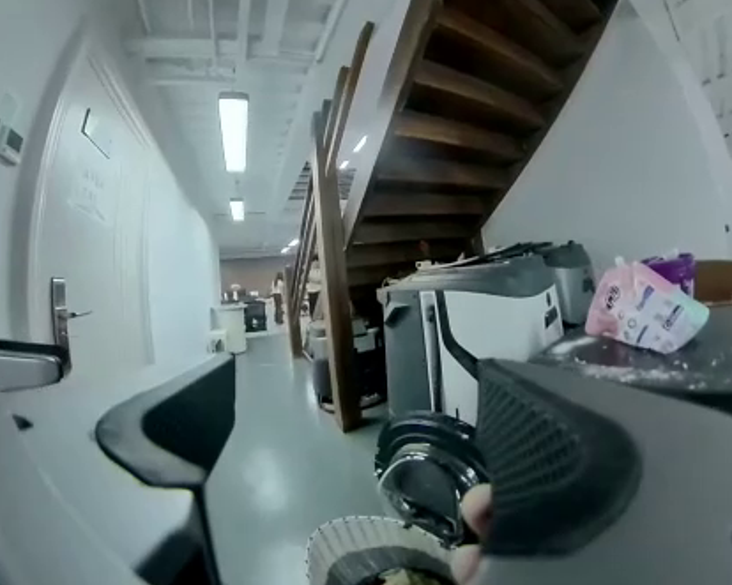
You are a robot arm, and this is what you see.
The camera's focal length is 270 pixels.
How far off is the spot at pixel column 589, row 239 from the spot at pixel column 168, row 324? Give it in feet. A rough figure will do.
About 10 ft
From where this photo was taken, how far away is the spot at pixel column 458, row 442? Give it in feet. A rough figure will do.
About 2 ft
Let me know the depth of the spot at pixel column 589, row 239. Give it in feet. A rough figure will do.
About 5 ft
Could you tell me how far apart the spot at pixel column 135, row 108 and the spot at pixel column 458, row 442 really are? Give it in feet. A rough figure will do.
About 7 ft
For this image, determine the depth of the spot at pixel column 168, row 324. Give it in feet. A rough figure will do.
About 6 ft
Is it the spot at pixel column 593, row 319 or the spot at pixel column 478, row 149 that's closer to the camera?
The spot at pixel column 593, row 319
